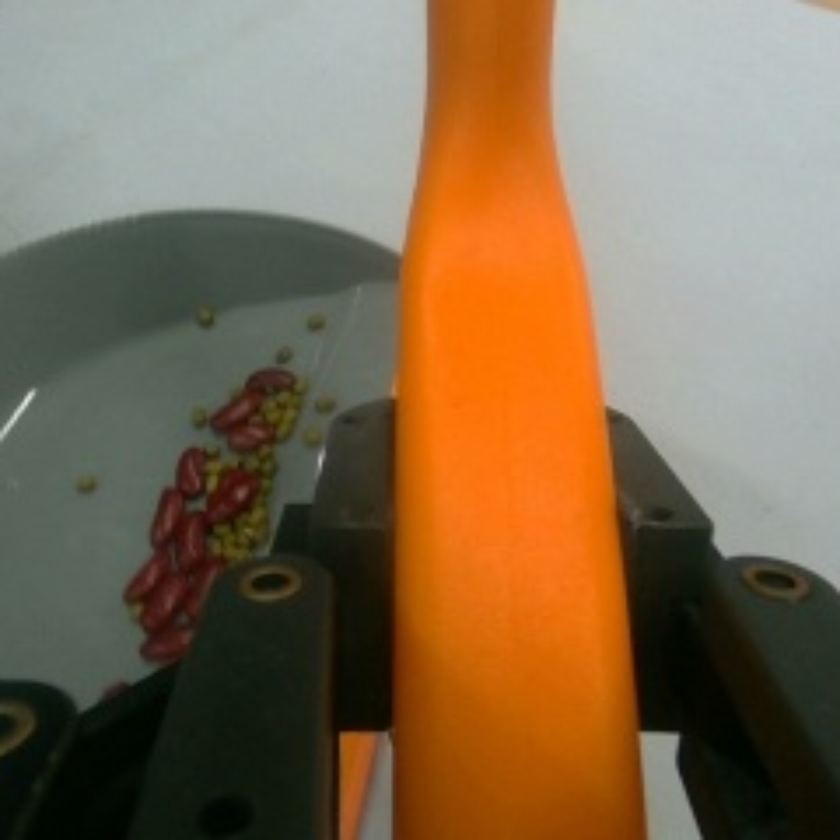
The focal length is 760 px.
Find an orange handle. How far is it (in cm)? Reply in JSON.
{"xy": [516, 691], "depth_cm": 7.0}
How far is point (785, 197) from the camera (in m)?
0.251
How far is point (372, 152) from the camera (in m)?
0.292
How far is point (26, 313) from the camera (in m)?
0.226
